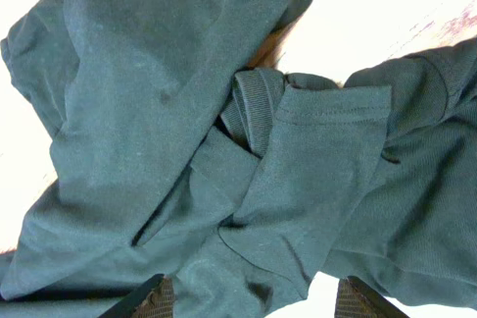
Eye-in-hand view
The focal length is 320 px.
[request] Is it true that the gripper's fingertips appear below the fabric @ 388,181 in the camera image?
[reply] Yes.
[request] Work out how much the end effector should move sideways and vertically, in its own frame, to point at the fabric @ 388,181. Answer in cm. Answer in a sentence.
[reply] The alignment correction needed for the fabric @ 388,181 in the gripper's own frame is 9.3 cm to the right and 2.5 cm down.
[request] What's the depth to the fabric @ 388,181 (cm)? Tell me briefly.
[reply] About 22.2 cm.
